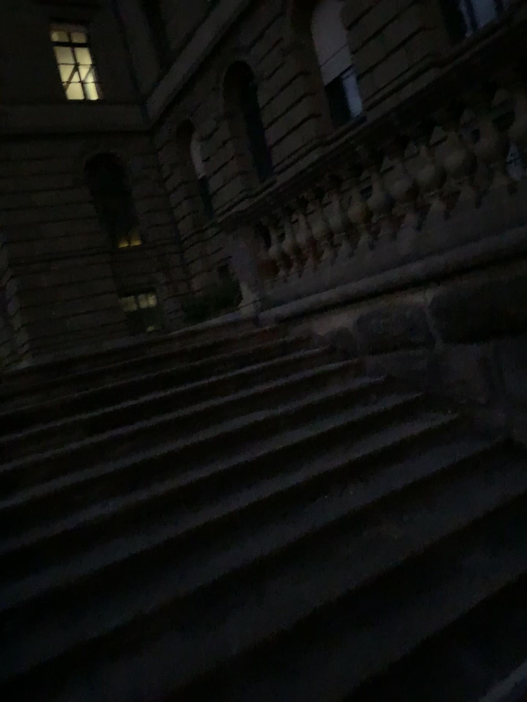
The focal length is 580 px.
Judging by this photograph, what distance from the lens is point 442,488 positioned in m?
3.31

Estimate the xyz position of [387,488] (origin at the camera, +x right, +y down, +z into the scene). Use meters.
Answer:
(0.71, 0.82, 3.29)

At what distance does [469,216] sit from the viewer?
150 inches

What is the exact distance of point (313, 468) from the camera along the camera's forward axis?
3387 mm

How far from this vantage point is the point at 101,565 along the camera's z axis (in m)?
2.71

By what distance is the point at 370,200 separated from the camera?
463cm

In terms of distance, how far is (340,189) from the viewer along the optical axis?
16.3ft

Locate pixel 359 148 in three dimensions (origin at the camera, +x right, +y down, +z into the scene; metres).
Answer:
(0.75, -1.51, 4.49)

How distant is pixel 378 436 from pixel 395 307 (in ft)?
3.49

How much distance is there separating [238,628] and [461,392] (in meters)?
2.28

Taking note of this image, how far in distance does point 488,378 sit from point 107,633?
269 centimetres

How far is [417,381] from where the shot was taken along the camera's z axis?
421cm

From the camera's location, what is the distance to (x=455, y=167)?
3871mm

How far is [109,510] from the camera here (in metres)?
3.11

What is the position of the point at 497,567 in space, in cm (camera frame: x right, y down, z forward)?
(106, 101, 262)
